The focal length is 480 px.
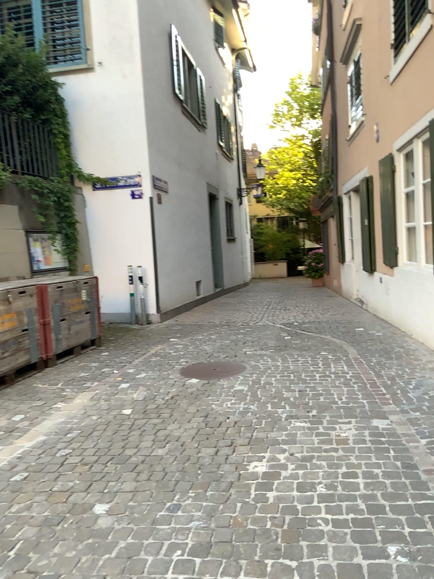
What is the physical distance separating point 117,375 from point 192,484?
2502mm

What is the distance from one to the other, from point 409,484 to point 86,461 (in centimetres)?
182

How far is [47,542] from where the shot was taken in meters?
2.12

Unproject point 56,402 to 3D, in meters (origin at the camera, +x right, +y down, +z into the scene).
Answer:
(-1.36, 1.02, 4.11)

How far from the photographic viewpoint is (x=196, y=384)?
14.3 feet

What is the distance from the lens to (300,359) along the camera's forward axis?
195 inches

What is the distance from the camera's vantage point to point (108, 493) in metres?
2.49

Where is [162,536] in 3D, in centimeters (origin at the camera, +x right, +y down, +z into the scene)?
(-23, 109, 207)

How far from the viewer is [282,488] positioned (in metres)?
2.36

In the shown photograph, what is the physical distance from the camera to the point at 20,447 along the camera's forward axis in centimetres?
323

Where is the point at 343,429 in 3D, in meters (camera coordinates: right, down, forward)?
(0.80, 0.91, 3.00)

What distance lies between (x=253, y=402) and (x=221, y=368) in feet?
3.64

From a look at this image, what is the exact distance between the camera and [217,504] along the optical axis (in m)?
2.28

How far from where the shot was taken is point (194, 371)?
4.76 meters

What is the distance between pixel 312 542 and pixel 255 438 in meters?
1.10

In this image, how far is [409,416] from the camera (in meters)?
3.14
